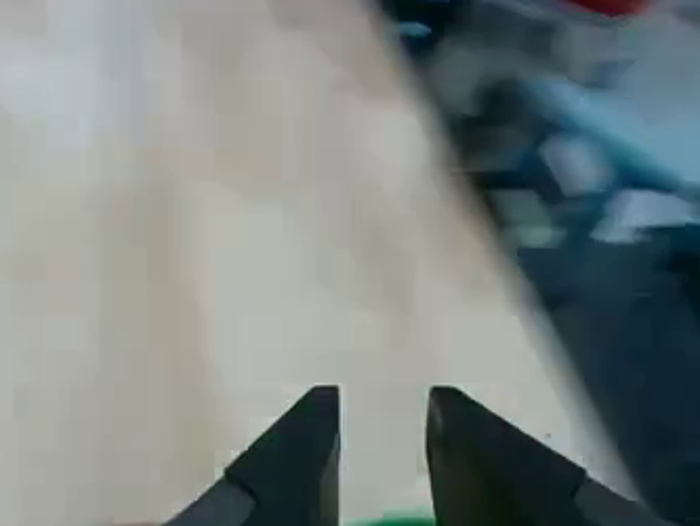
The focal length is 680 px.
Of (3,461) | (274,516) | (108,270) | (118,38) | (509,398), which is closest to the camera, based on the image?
(274,516)

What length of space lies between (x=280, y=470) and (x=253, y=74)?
1.026 feet

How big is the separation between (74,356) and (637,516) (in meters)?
0.175

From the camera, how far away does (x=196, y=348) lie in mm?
223

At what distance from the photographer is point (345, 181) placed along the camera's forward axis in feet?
1.074

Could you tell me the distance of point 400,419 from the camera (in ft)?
0.789

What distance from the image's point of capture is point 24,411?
0.182 meters

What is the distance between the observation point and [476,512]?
0.258 feet

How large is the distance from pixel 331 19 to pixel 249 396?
30.5 centimetres

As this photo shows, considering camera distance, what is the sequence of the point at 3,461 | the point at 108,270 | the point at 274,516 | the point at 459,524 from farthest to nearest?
the point at 108,270 > the point at 3,461 > the point at 459,524 > the point at 274,516

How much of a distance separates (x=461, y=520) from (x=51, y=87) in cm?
26.4

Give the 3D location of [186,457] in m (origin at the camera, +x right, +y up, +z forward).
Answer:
(-0.048, -0.057, 0.195)

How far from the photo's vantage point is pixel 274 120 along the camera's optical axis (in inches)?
13.26

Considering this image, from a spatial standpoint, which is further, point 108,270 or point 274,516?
point 108,270

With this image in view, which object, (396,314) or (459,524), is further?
(396,314)

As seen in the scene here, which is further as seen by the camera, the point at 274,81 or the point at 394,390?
the point at 274,81

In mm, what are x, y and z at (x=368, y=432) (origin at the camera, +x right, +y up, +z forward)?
(6, -58, 230)

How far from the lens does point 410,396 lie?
0.251m

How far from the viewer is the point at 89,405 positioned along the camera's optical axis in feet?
0.630

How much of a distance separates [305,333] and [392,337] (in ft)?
0.123

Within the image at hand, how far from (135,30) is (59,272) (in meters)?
0.169

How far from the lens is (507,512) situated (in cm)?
6.9

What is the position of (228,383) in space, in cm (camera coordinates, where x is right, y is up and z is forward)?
(-4.0, -3.9, 21.9)
